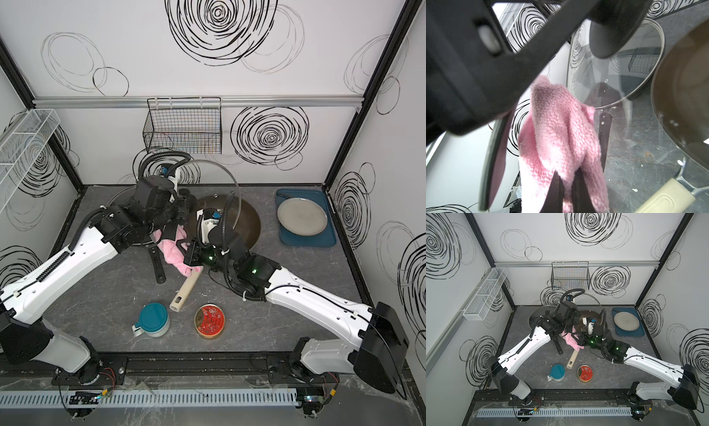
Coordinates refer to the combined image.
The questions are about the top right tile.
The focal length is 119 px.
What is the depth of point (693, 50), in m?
0.26
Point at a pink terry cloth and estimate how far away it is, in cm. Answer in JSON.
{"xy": [559, 132], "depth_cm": 8.3}
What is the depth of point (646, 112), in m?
0.33
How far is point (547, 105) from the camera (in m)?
0.09
